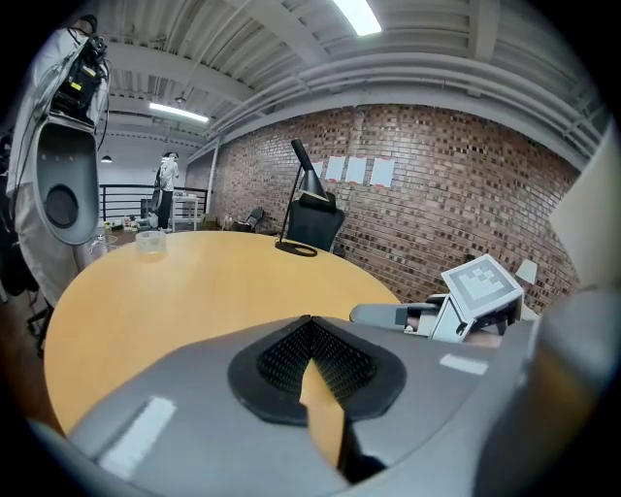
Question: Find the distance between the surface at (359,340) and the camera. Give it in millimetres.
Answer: 73

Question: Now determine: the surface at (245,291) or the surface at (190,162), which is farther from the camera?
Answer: surface at (190,162)

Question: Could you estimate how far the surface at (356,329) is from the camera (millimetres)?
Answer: 87

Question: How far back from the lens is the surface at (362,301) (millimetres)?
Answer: 394

